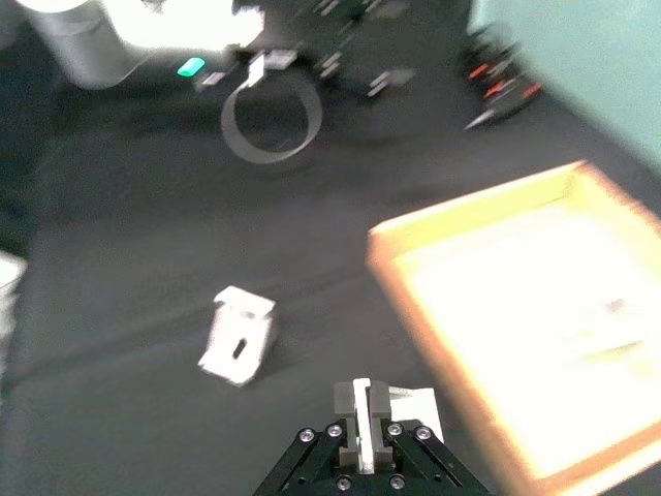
Camera distance of the spot at pixel (22, 475)? Tell me briefly. -> Depth: 23.7 cm.
Find the distance between the spot at pixel (293, 427) and the spot at pixel (48, 292). Tell me briefly. -> About 22.1 cm, straight-line.
From the spot at pixel (256, 425), how far is the spot at pixel (390, 226)? Tell me briefly. -> 16.7 cm
What's the z-distance of the spot at pixel (48, 292) from the camera? Tell me briefly. -> Roughly 31.5 cm from the viewpoint.
depth of the spot at pixel (547, 352)
Tell me briefly. -> It's about 28.6 cm away.
